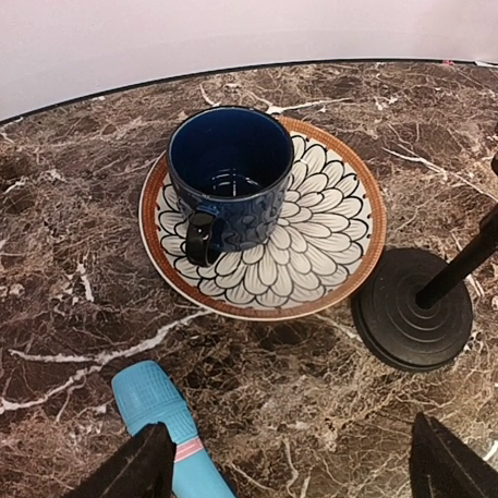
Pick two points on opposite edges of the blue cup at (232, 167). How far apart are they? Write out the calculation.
Real span ~ 11.1 cm
Edge pixels: (220, 107), (249, 247)
Apparent span = sqrt((249 - 220)**2 + (247 - 107)**2) = 143 px
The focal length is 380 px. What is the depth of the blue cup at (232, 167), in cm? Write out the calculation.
Depth = focal length * real span / apparent span = 380 * 11.1 / 143 = 29.5 cm
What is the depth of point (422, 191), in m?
0.38
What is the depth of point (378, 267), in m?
0.31
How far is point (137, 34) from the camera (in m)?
0.38
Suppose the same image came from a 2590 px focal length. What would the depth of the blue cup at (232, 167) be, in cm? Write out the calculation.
Depth = focal length * real span / apparent span = 2590 * 11.1 / 143 = 201.0 cm
